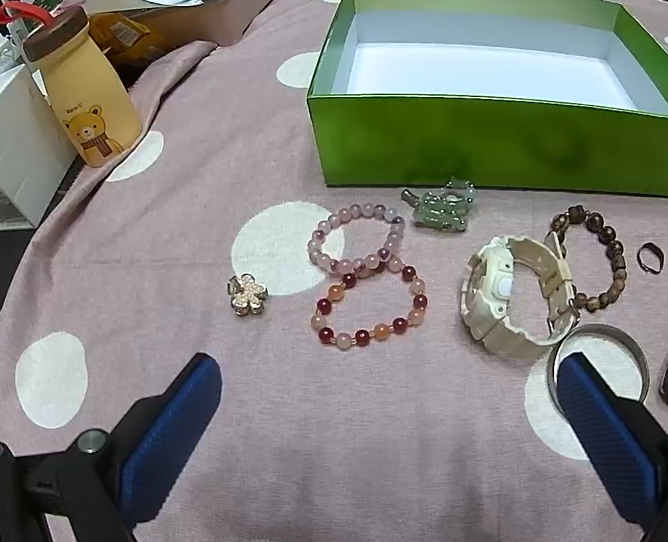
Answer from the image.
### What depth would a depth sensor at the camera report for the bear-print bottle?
275 millimeters

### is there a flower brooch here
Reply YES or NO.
YES

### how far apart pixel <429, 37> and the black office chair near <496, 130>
The camera can't see the black office chair from here.

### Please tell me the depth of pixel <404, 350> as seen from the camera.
208 millimeters

